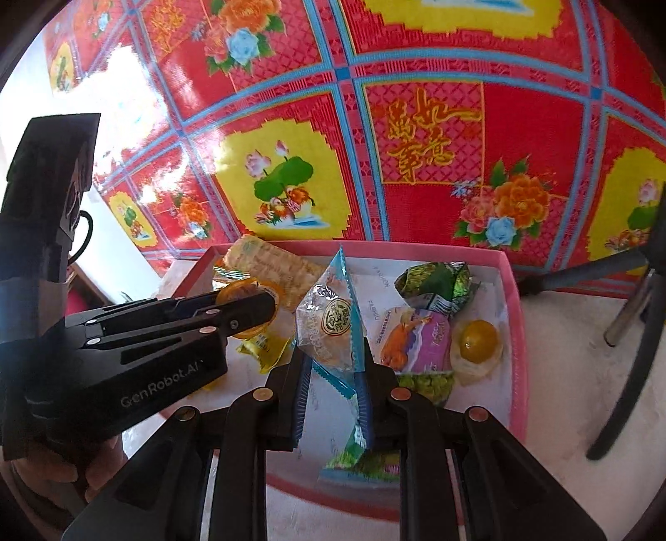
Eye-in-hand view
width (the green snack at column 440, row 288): 1.3in
